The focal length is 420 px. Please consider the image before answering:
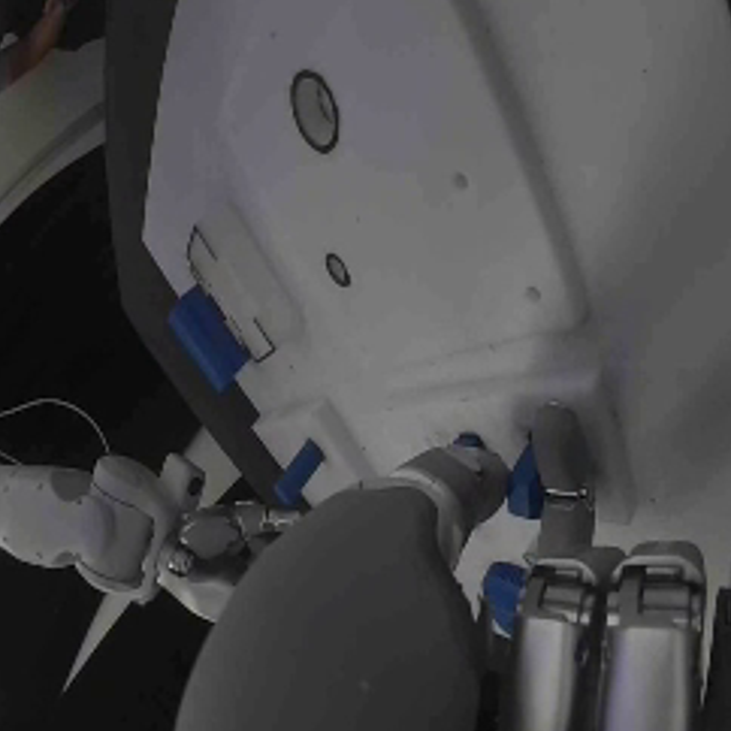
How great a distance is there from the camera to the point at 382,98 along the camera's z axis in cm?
11.0

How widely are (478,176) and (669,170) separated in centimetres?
4.6

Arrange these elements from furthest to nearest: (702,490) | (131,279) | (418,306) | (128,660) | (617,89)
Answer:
(128,660) → (131,279) → (418,306) → (702,490) → (617,89)

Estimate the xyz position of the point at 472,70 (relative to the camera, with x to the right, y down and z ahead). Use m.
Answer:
(0.021, -0.056, 0.089)

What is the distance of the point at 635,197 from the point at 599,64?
0.026 meters

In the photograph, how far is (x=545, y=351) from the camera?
12.4cm

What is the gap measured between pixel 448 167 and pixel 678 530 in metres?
0.124

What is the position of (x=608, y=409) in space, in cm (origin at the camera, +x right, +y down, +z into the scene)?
(7.3, 0.8, 11.0)

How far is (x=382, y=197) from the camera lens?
12.9 centimetres

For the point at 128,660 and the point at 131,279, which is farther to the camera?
the point at 128,660

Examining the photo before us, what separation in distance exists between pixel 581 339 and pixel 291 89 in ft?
0.366

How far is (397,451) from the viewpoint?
0.699 feet

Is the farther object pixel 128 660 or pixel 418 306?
pixel 128 660

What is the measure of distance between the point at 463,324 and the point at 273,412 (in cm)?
24.7

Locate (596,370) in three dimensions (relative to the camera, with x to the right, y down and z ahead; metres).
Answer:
(0.067, -0.002, 0.110)

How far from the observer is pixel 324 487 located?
328 mm

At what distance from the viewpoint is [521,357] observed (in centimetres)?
13.2

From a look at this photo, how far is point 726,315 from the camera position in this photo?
7.4 centimetres

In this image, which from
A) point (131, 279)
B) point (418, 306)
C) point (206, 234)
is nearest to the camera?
point (418, 306)

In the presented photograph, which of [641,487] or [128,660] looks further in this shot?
[128,660]

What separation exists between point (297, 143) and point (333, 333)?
86 millimetres

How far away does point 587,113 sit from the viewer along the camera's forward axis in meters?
0.081

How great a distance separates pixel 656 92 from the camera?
0.067m
